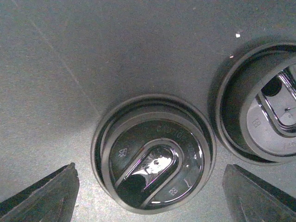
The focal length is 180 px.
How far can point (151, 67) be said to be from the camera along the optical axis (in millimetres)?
123

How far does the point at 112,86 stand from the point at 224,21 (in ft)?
0.28

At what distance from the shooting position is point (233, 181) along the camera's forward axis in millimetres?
83

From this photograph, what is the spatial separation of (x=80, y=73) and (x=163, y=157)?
0.08 metres

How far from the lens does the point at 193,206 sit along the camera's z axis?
0.15m

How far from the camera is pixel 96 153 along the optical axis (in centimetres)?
12.9

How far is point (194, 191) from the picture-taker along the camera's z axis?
0.397 feet

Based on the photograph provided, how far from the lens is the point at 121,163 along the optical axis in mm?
114

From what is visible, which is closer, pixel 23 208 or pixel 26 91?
pixel 23 208

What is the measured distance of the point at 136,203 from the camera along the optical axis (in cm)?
11.5

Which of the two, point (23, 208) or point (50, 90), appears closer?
point (23, 208)

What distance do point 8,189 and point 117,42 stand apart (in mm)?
134

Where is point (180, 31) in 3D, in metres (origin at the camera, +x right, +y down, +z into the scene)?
(0.023, -0.053, 0.119)

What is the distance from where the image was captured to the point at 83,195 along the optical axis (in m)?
0.14

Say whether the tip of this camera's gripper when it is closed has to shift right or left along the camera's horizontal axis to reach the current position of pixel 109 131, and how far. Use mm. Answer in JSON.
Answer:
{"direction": "left", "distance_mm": 27}

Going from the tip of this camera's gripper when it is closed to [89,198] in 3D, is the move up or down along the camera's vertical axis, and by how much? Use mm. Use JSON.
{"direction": "down", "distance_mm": 34}

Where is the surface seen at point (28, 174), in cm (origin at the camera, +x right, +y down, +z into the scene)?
(-8.7, 4.6, 13.2)

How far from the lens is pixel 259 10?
0.392 ft

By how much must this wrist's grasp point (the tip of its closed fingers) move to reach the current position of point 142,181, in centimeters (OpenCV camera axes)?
(-0.5, 1.2, 2.2)

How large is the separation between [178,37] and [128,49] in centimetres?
3.4

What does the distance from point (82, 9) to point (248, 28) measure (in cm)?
11.0

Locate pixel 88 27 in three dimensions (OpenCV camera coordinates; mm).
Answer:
(-37, -54, 115)

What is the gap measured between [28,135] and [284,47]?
0.605ft

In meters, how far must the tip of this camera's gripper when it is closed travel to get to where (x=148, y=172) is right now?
0.02
